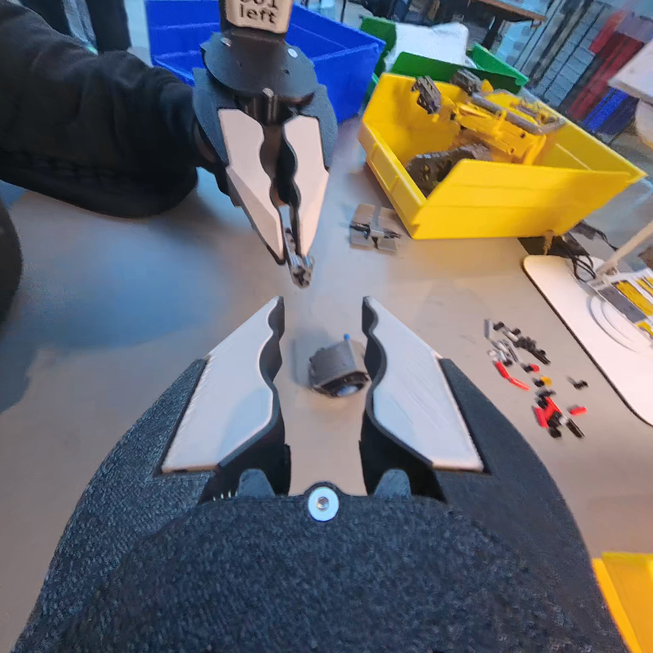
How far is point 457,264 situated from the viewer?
1.096 ft

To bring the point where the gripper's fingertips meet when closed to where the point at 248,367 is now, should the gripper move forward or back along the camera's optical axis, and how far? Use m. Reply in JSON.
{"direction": "back", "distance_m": 0.064}

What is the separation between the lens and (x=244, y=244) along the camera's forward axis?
283 mm

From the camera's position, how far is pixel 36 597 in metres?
0.130

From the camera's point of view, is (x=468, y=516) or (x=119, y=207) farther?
(x=119, y=207)

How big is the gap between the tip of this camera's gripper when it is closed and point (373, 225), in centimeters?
20.7

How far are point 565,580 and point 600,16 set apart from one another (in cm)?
594.0

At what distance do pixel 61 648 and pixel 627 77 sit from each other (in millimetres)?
486

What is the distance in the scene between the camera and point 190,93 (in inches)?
9.51

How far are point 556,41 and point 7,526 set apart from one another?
6304 millimetres

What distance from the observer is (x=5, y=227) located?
0.199 m

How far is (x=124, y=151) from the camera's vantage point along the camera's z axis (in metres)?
0.265

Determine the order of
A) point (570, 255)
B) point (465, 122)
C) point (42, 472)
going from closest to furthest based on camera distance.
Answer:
point (42, 472) → point (465, 122) → point (570, 255)

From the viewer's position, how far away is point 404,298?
11.24 inches

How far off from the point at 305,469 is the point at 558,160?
548 mm

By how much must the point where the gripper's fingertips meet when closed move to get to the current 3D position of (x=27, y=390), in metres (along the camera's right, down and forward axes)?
(-0.191, 0.056, 0.022)

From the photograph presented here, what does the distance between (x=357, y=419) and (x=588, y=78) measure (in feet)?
18.414

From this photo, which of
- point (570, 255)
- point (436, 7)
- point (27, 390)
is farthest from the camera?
point (436, 7)

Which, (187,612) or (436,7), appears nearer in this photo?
(187,612)

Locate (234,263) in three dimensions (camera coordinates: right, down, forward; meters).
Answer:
(-0.090, -0.061, 0.267)

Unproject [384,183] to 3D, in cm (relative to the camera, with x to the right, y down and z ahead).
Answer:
(7.4, -18.1, 34.9)

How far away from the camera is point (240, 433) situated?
0.225 ft

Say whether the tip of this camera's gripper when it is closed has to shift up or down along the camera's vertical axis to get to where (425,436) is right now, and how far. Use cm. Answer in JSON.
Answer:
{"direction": "down", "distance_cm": 4.2}

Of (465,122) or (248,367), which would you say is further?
(465,122)

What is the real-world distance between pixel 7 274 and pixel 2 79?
0.563 feet

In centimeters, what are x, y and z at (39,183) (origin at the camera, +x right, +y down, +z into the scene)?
(-27.1, -13.5, 25.9)

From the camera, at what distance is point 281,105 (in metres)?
0.185
